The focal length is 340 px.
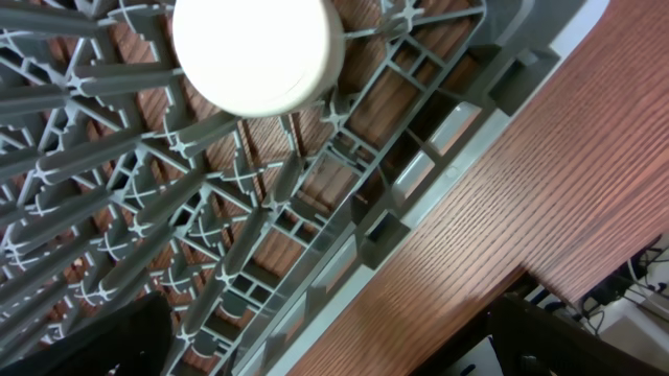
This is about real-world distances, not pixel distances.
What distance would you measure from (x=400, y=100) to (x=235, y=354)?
0.257 meters

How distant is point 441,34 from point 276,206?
0.157 metres

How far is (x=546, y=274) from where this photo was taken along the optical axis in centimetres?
29.1

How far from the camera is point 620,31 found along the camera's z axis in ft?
0.737

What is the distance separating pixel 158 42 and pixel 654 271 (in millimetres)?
1381

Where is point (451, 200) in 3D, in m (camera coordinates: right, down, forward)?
(0.095, 0.011, 0.270)

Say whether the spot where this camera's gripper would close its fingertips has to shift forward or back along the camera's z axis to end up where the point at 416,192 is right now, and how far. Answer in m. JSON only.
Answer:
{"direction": "forward", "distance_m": 0.070}

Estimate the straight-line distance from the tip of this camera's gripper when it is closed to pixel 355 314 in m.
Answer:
0.235

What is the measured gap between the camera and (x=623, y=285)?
1022mm

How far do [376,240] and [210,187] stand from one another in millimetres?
134

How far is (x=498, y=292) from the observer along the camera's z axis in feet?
0.983

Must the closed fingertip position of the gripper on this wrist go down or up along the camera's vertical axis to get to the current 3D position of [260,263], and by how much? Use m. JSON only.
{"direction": "down", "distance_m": 0.032}

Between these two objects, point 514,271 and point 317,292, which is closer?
point 317,292

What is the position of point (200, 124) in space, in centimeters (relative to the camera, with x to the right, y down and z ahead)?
(-7.0, -3.3, 18.1)

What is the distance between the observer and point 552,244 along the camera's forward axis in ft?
0.924

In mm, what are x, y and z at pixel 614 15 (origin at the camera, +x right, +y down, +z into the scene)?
(186, -113, 221)

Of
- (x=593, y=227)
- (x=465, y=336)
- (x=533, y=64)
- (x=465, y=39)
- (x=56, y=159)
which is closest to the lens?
(x=533, y=64)

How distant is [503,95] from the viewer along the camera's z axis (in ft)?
0.509

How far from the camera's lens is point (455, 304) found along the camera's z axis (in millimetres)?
305

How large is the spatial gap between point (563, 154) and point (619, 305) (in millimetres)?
1145

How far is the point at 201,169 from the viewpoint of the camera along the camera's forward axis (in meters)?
0.251

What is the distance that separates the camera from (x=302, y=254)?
27.2 centimetres

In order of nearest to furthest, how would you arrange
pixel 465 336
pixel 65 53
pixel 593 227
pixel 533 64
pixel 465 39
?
pixel 533 64, pixel 465 39, pixel 65 53, pixel 593 227, pixel 465 336

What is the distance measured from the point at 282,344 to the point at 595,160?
0.867 ft

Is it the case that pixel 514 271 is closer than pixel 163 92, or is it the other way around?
pixel 163 92

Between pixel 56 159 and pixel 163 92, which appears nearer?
pixel 56 159

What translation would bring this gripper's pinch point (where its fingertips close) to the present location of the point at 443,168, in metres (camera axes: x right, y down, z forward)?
(0.052, -0.043, 0.061)
